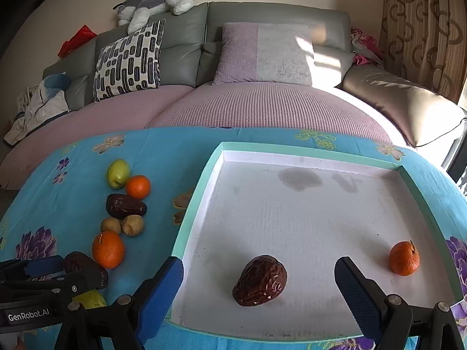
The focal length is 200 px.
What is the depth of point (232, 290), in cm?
15.7
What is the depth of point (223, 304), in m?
0.148
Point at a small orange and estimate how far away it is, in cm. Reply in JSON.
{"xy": [404, 258], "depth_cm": 15.0}
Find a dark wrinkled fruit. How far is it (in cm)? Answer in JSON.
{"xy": [260, 281], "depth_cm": 13.6}
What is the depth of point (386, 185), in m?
0.266
